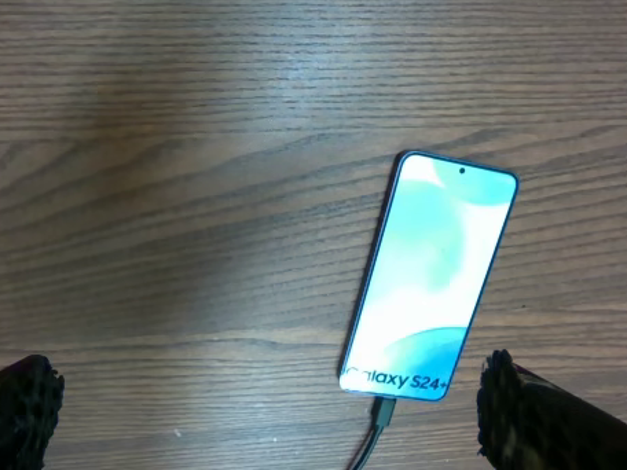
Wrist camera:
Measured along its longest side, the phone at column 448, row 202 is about 15.8 cm.
